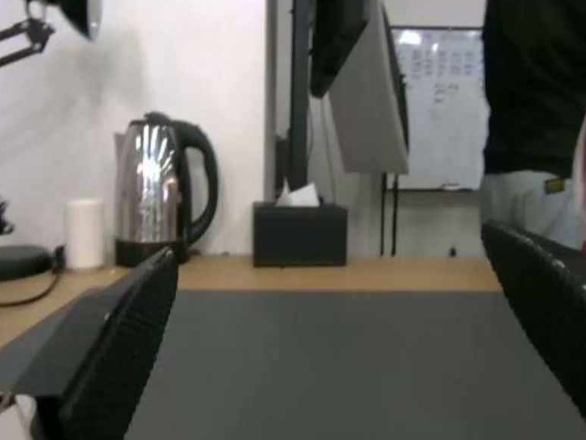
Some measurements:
- point column 150, row 107 observed depth: 837 mm.
- which farther point column 553, row 179 vs the mat near column 327, row 376: Point column 553, row 179.
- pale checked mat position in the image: Can't see any pale checked mat.
